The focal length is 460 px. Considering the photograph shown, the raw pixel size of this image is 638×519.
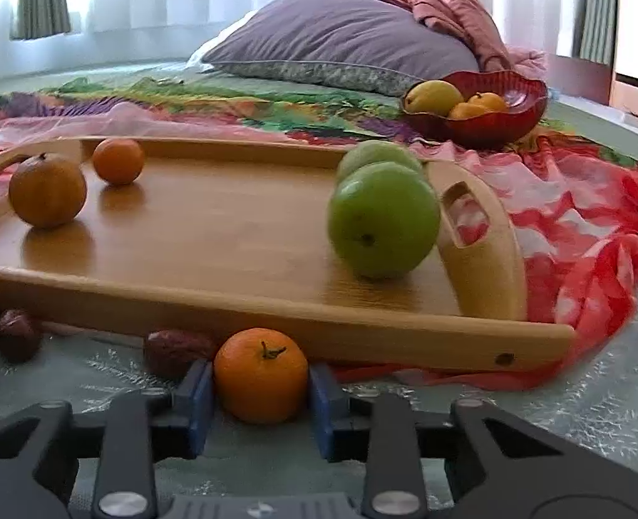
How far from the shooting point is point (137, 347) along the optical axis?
7.17 inches

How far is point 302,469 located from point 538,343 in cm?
10.8

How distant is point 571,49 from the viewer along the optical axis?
1523 mm

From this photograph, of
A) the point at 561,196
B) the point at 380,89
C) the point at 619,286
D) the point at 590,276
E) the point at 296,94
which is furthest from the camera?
the point at 380,89

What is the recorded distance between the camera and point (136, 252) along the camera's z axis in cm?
24.8

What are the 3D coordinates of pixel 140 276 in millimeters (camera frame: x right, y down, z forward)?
(-91, 9, 227)

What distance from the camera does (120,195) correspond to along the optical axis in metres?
0.32

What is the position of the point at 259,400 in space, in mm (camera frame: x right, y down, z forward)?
(-17, 41, 132)

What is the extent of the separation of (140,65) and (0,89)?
1.673ft

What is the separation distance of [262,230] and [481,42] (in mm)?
972

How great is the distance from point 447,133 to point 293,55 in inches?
22.90

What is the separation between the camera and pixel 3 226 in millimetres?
263

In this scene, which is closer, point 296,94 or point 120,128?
point 120,128

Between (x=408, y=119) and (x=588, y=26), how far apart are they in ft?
4.80

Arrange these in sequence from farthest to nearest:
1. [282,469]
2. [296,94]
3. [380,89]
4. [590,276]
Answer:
[380,89] → [296,94] → [590,276] → [282,469]

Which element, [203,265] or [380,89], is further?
[380,89]

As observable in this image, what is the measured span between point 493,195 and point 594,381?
133mm

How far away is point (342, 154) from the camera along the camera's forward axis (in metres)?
0.40

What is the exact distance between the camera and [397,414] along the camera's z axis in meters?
0.09

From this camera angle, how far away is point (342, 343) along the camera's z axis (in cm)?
18.0

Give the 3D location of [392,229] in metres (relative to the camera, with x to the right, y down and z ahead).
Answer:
(0.035, -0.014, 0.219)

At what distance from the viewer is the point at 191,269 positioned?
23.7 cm
